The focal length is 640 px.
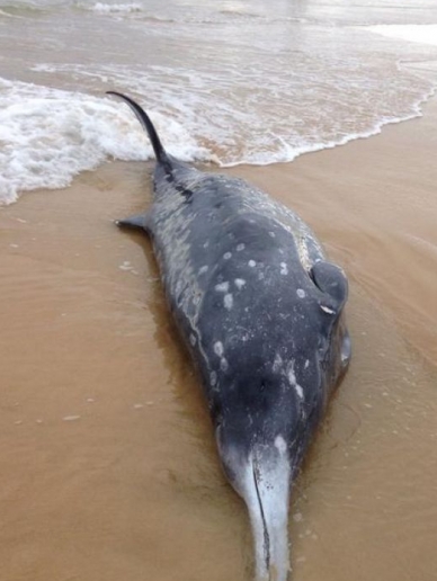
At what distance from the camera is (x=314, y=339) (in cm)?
325

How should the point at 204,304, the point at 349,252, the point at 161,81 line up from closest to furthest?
1. the point at 204,304
2. the point at 349,252
3. the point at 161,81

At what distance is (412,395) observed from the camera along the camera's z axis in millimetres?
3617

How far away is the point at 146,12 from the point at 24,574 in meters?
19.6

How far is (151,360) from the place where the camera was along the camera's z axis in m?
3.77

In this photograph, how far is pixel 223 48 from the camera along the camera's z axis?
14.1 metres

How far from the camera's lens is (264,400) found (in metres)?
2.94

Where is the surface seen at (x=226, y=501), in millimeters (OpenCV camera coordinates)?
(38, 951, 2849)

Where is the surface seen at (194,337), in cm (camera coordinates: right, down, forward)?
(-13, 26, 352)

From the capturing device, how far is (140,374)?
3655 mm

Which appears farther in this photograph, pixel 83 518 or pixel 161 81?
pixel 161 81

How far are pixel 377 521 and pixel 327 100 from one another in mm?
8429

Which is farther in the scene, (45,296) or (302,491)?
(45,296)

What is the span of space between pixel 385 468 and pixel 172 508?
3.47 ft

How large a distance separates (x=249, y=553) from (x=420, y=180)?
5.27 metres

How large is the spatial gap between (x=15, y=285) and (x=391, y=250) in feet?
9.73

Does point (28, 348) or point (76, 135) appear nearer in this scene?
point (28, 348)

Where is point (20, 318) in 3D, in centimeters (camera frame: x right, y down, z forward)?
(-122, 17, 401)

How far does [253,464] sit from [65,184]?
404 centimetres

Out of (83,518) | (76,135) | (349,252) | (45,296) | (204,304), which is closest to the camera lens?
(83,518)

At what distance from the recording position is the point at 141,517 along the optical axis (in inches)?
109

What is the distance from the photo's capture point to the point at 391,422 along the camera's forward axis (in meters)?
3.39

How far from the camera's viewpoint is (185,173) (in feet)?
18.5
